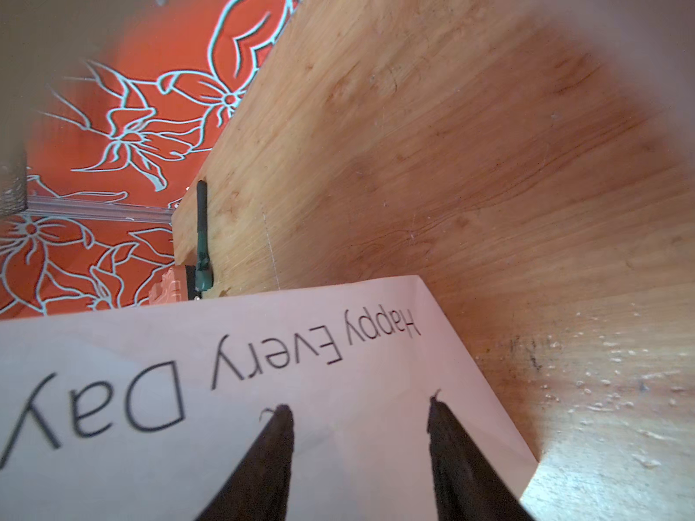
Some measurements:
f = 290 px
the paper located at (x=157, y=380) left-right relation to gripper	Left.
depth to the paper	10.3 cm.
